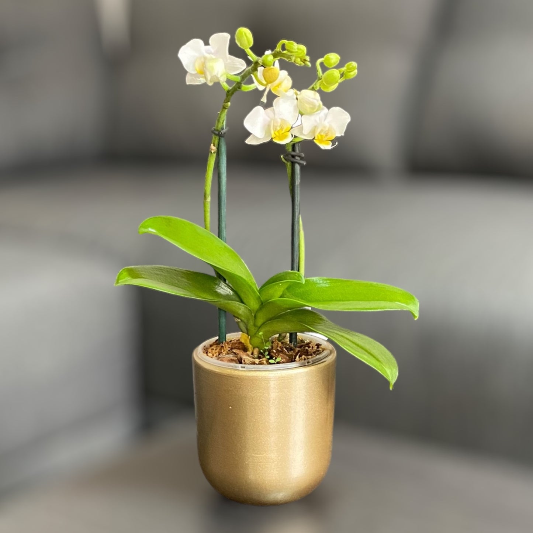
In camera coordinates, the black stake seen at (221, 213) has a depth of 683 mm.
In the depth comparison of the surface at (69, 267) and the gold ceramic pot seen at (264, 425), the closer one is the gold ceramic pot seen at (264, 425).
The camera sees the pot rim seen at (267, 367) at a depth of 650 mm.
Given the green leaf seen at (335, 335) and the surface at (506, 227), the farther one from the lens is the surface at (506, 227).
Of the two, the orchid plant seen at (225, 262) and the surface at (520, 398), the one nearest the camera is the orchid plant seen at (225, 262).
